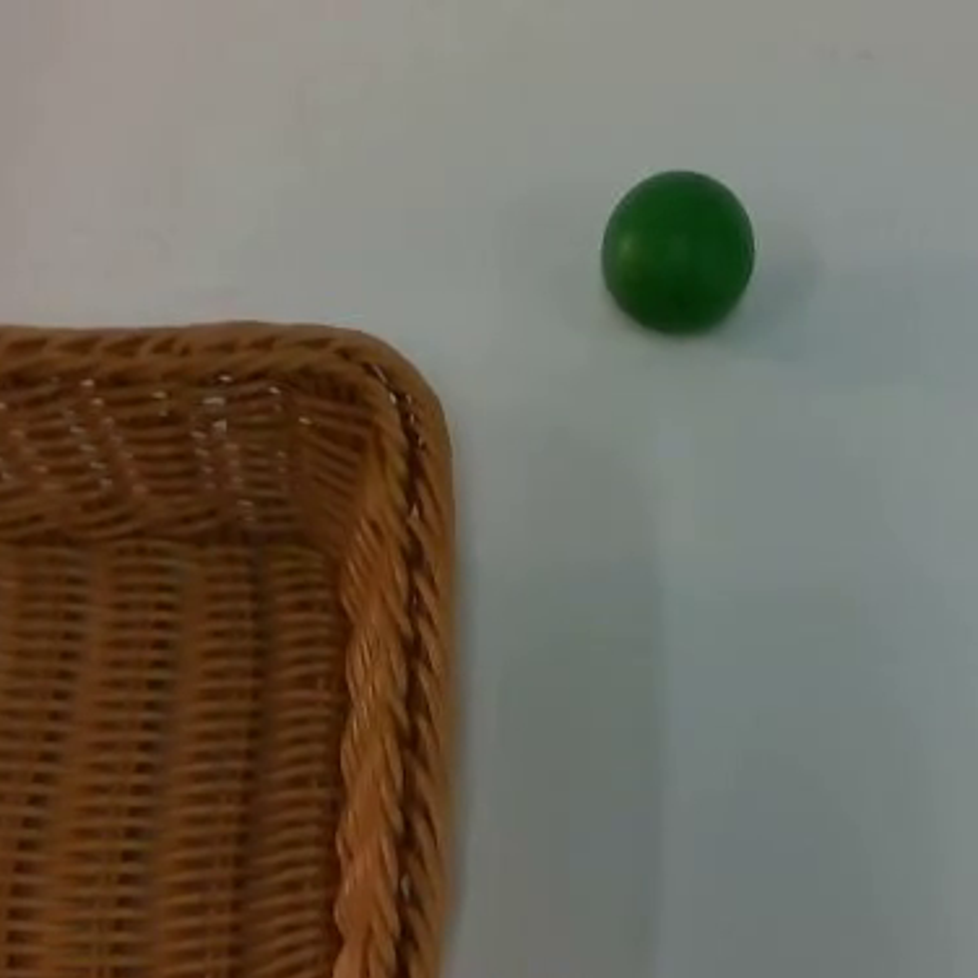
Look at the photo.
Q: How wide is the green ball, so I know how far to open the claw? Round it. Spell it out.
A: four centimetres
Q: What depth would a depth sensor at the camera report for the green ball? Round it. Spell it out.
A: forty-three centimetres
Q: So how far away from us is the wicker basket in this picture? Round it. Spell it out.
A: forty-two centimetres
